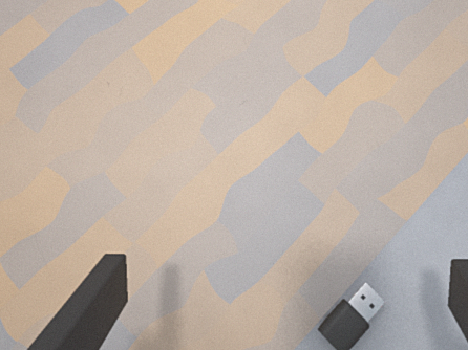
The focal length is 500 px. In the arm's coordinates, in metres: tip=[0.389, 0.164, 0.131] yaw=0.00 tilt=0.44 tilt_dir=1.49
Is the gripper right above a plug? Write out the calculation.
Plug: at (351, 319)
Going straight down, the gripper lands at: (283, 269)
Gap right in the picture ≈ 0.029 m
Gap up in the picture ≈ -0.020 m
Picture right, in the arm's axes = (cos(yaw), sin(yaw)) = (cos(0.00), sin(0.00)) = (1.000, 0.000)
Picture up, in the arm's axes = (-sin(yaw), cos(yaw)) = (0.000, 1.000)
Move = gap right × picture right + gap up × picture up = 0.029 × (1.000, 0.000) + (-0.020) × (0.000, 1.000) = (0.029, -0.020) m
Goal = tip + move = (0.389, 0.164) + (0.029, -0.020) = (0.418, 0.144) m
Length of the move = √(0.029² + (-0.020)²) = 0.035 m
Lined up (within 0.02 m)? 0.035 ≥ 0.02, so no
